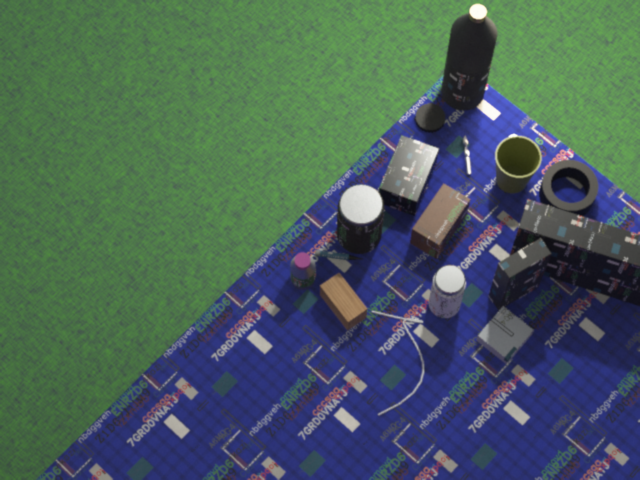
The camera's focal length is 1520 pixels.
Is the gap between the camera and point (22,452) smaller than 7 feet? No
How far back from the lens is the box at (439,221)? Roughly 9.4 feet
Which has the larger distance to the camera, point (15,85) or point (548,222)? Point (15,85)
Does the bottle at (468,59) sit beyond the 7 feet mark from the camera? Yes
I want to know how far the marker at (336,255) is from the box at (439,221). Roughly 0.7 feet
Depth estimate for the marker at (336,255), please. Roughly 9.6 feet
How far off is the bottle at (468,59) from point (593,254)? Roughly 1.4 feet
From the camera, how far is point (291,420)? Roughly 9.2 feet
